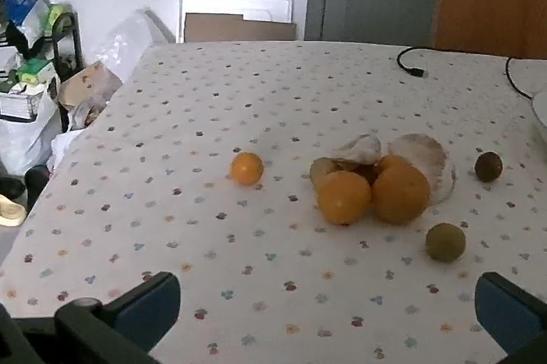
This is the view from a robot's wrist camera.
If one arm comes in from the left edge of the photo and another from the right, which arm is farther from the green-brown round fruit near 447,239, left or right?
left
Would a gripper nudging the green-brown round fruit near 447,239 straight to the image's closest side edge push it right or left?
right
